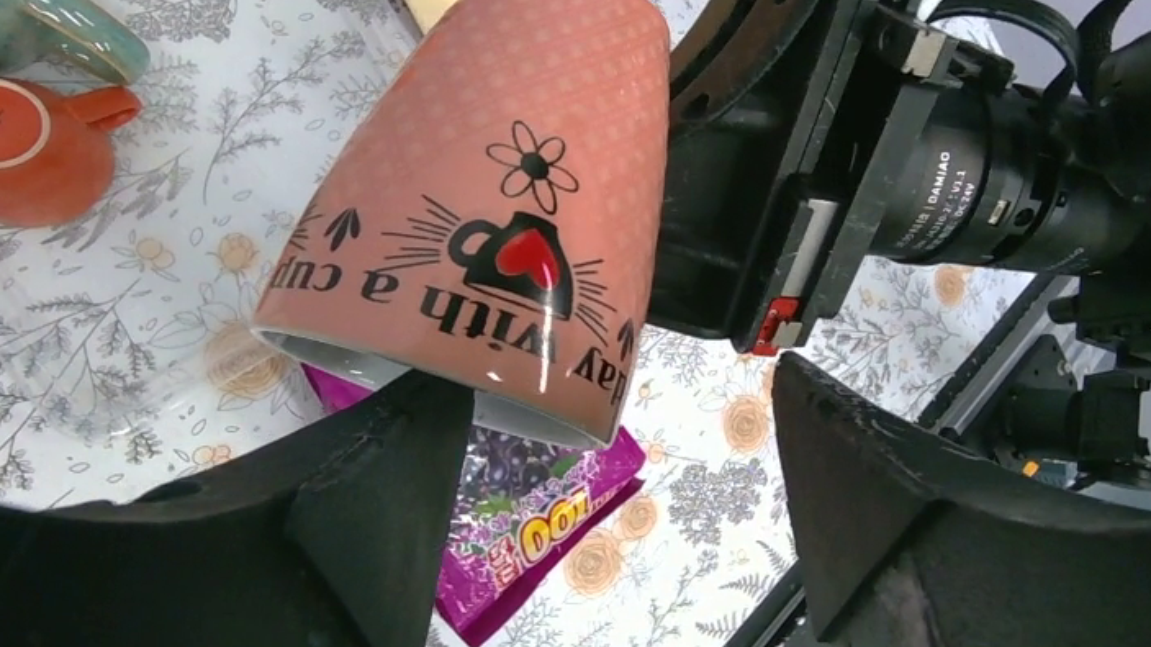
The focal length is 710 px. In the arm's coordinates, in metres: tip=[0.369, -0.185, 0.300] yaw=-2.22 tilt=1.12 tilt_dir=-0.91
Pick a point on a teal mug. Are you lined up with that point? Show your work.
Teal mug: pixel (10, 12)
Going straight down, the gripper lands at: (383, 383)
Gap right in the picture ≈ -0.167 m
Gap up in the picture ≈ 0.146 m
Picture right, in the arm's axes = (cos(yaw), sin(yaw)) = (cos(-2.22), sin(-2.22)) = (-0.605, -0.797)
Picture up, in the arm's axes = (-sin(yaw), cos(yaw)) = (0.797, -0.605)
Move = gap right × picture right + gap up × picture up = -0.167 × (-0.605, -0.797) + 0.146 × (0.797, -0.605) = (0.217, 0.045) m
Goal = tip + move = (0.369, -0.185) + (0.217, 0.045) = (0.586, -0.140) m
Distance to move = √(0.217² + 0.045²) = 0.222 m
Lined up (within 0.02 m)? 0.222 ≥ 0.02, so no
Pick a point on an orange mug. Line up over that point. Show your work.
Orange mug: pixel (20, 138)
Going straight down, the gripper lands at: (383, 383)
Gap right in the picture ≈ -0.161 m
Gap up in the picture ≈ 0.096 m
Picture right, in the arm's axes = (cos(yaw), sin(yaw)) = (cos(-2.22), sin(-2.22)) = (-0.605, -0.797)
Picture up, in the arm's axes = (-sin(yaw), cos(yaw)) = (0.797, -0.605)
Move = gap right × picture right + gap up × picture up = -0.161 × (-0.605, -0.797) + 0.096 × (0.797, -0.605) = (0.174, 0.070) m
Goal = tip + move = (0.369, -0.185) + (0.174, 0.070) = (0.543, -0.115) m
Distance to move = √(0.174² + 0.070²) = 0.188 m
Lined up already (within 0.02 m)? 0.188 ≥ 0.02, so no
